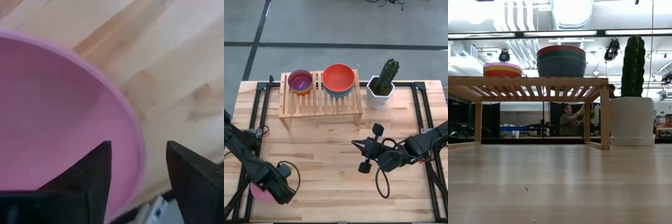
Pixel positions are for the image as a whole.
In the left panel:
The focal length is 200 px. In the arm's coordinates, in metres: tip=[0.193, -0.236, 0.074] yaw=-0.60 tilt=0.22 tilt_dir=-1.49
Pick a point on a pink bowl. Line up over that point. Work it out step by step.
Pink bowl: at (14, 118)
Where the gripper would land: (120, 90)
Error right in the image: about -0.089 m
Error up in the image: about -0.013 m
Image right, in the arm's axes = (cos(yaw), sin(yaw)) = (cos(-0.60), sin(-0.60)) = (0.825, -0.565)
Image up, in the arm's axes = (-sin(yaw), cos(yaw)) = (0.565, 0.825)
Move = error right * image right + error up * image up = -0.089 * (0.825, -0.565) + (-0.013) * (0.565, 0.825) = (-0.081, 0.040) m
Target = tip + move = (0.193, -0.236) + (-0.081, 0.040) = (0.112, -0.196) m
Length of the move = sqrt((-0.081)^2 + 0.040^2) = 0.090 m
Lined up already (within 0.02 m)? 0.090 >= 0.02, so no
